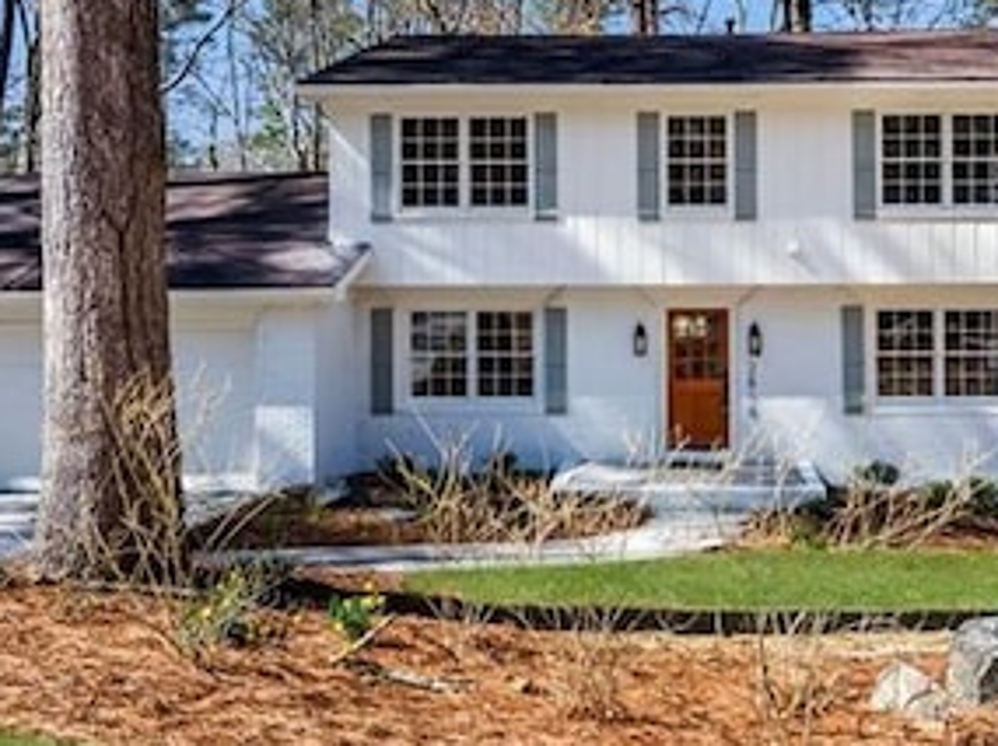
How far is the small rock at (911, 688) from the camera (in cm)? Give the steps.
Opposite edges: (867, 699), (946, 699)
Actual size ≈ 37.9 cm
Size in pixels = 946 - 867 = 79 px
Focal length ≈ 1330 px
Depth = focal length * actual size / size in pixels = 1330 * 37.9 / 79 = 638.1 cm
